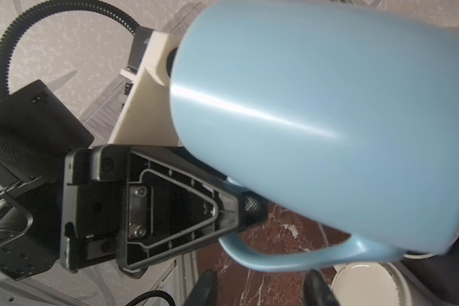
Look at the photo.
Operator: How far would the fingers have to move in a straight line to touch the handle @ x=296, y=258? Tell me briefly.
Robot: Roughly 1.2 inches.
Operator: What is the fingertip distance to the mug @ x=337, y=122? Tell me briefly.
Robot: Estimated at 2.4 inches.
